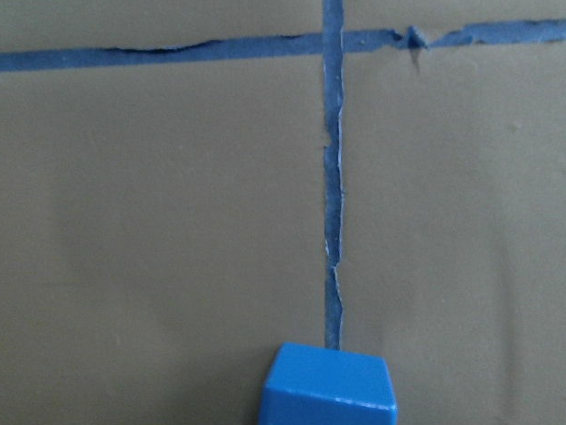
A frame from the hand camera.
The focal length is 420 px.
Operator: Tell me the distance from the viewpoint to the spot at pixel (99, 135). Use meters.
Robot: About 0.212 meters.
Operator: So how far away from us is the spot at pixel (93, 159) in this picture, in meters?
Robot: About 0.212 meters.
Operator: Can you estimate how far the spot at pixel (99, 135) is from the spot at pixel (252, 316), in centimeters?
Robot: About 12.0 centimeters.
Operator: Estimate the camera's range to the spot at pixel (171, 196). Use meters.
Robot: About 0.208 meters.
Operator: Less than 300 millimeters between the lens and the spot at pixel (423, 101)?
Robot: Yep.
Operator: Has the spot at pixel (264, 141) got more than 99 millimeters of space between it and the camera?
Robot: Yep.
